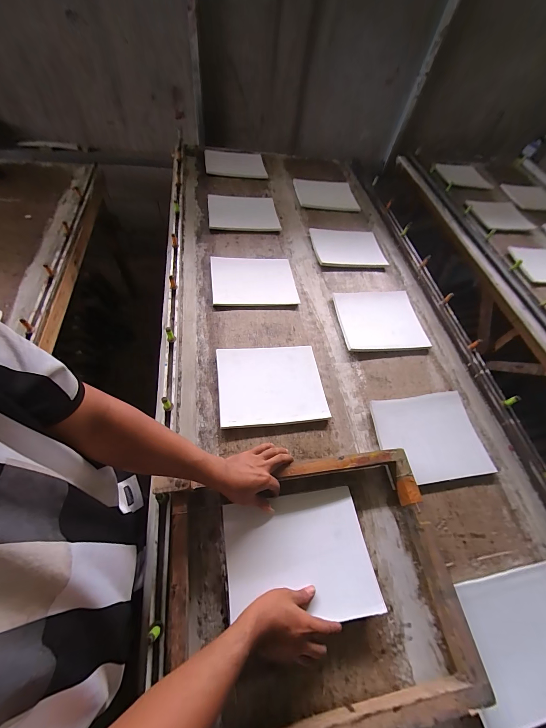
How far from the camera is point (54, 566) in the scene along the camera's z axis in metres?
0.260

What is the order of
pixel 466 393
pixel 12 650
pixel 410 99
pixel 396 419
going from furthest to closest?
pixel 410 99 → pixel 466 393 → pixel 396 419 → pixel 12 650

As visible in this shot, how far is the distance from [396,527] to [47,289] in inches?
42.11

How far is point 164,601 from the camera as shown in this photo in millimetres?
453

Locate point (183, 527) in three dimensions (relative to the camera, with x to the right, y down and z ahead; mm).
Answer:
(-161, 295, 494)

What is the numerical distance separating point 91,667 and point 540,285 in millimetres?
1498

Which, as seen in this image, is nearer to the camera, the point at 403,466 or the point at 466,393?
the point at 403,466

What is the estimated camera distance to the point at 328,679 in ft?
1.481

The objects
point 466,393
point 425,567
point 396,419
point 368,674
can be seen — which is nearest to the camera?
point 368,674

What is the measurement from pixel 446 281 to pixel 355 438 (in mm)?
1426

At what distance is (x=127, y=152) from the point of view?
4.062ft

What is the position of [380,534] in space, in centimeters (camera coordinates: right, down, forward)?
(22.4, 35.7, 57.4)

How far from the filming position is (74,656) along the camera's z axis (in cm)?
27.5

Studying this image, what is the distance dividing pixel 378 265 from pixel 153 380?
4.360 ft

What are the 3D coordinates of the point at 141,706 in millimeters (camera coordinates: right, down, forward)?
(-144, 377, 301)

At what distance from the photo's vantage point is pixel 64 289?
32.65 inches

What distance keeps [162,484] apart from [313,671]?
15.77 inches

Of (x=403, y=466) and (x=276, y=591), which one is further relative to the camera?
(x=403, y=466)

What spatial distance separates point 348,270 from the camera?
960mm

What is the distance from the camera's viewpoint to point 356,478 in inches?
24.60

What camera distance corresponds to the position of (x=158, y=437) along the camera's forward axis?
440 mm

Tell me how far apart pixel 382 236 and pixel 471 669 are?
3.914 feet
